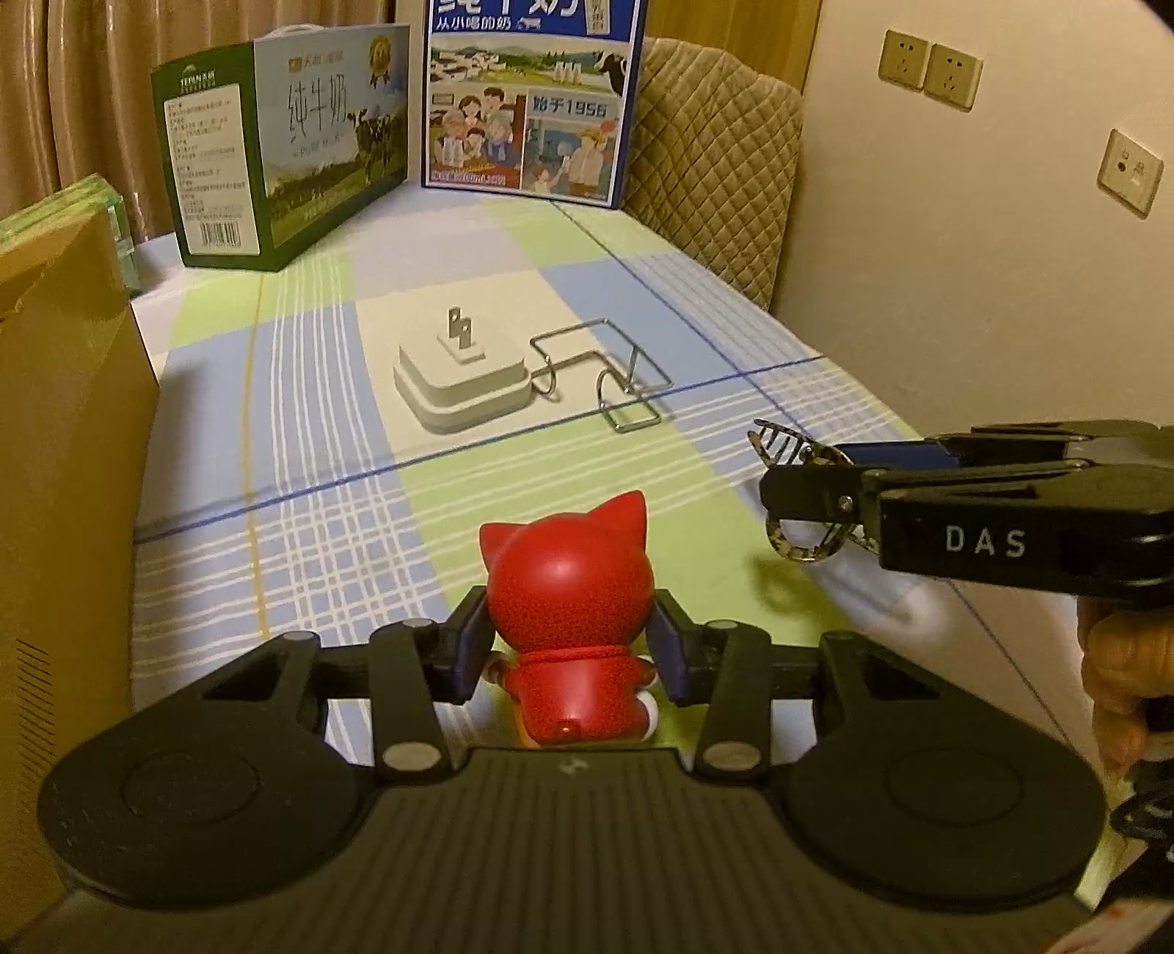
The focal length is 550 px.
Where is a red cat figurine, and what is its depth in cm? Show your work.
Location: (569, 588)
Endpoints: (494, 623), (648, 615)
Size in the image = √((648 − 494)² + (623 − 615)²) = 154 px
Real size ≈ 3.8 cm
Depth = focal length × real size / size in the image = 550 × 3.8 / 154 = 13.6 cm
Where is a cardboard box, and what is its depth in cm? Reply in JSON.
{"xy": [283, 133], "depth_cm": 33.2}
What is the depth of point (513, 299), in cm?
38.0
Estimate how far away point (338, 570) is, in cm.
21.1
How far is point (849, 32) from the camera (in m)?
0.59
